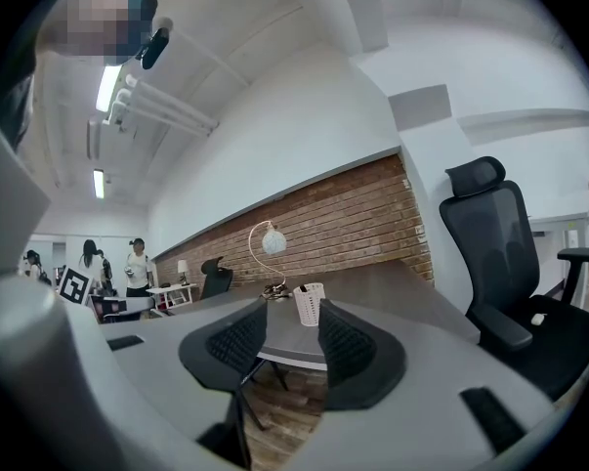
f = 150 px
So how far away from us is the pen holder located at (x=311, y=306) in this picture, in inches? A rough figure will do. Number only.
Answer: 15
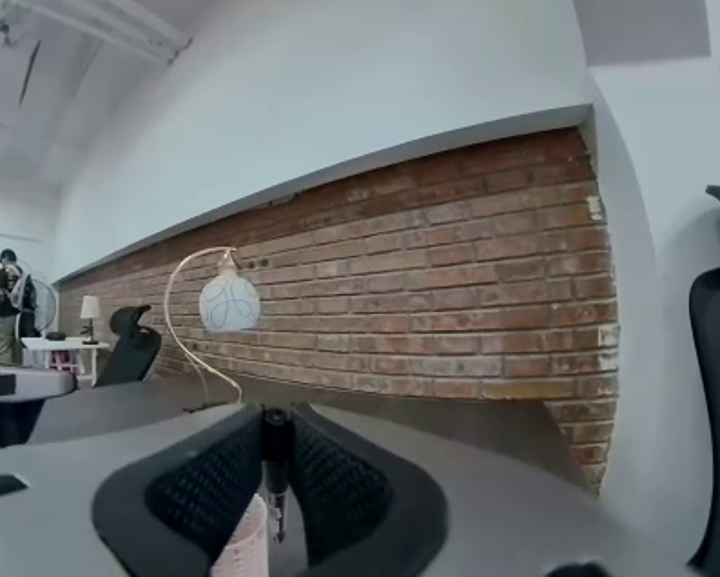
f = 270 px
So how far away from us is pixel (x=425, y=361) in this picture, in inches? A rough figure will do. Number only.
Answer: 31
